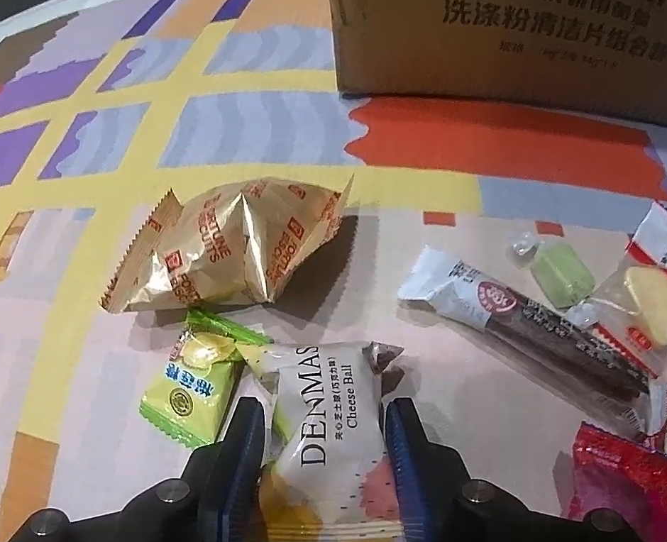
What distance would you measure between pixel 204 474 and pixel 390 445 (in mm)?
45

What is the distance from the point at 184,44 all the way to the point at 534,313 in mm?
305

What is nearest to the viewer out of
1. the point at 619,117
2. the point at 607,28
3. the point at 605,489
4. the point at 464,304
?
the point at 605,489

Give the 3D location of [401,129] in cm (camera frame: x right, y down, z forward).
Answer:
(3.5, -7.2, 21.2)

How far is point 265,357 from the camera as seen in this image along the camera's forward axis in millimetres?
131

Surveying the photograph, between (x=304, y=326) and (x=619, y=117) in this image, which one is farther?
(x=619, y=117)

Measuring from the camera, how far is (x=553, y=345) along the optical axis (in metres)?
0.127

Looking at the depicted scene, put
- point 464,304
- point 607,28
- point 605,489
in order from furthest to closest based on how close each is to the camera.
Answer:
1. point 607,28
2. point 464,304
3. point 605,489

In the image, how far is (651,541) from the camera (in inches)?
3.26

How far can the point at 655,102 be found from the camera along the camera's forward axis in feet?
0.657

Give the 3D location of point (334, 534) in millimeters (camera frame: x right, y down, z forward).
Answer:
(1, 61, 89)

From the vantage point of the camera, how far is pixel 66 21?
39.3 cm

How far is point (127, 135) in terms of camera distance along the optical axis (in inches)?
8.98

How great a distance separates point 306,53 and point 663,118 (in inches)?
9.40

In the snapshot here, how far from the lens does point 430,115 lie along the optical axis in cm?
21.7

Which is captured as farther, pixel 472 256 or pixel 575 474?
pixel 472 256

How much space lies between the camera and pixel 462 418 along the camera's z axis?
133 mm

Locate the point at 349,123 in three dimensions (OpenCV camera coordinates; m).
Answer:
(0.008, -0.076, 0.216)

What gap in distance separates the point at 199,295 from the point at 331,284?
0.164 feet

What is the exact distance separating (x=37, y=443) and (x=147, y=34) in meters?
0.333

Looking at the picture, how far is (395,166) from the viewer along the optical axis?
0.646 feet

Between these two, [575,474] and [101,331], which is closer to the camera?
[575,474]

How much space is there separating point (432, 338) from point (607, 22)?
0.613 ft
